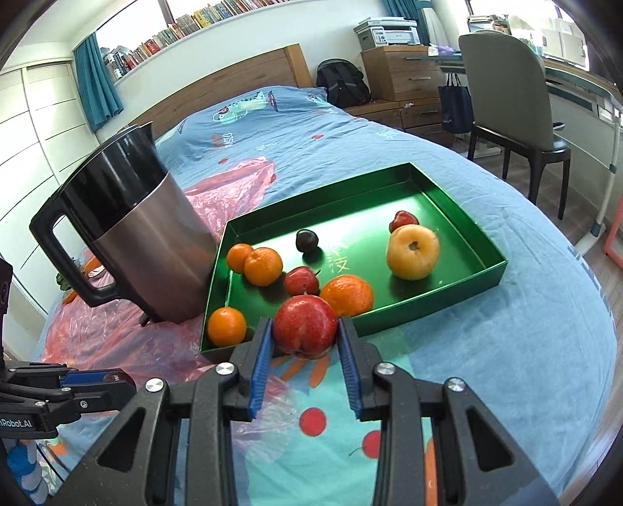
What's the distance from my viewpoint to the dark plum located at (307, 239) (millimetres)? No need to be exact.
280
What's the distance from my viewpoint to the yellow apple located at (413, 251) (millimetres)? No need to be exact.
195
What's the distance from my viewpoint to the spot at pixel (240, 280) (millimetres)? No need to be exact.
297
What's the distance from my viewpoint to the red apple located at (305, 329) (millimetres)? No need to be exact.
105
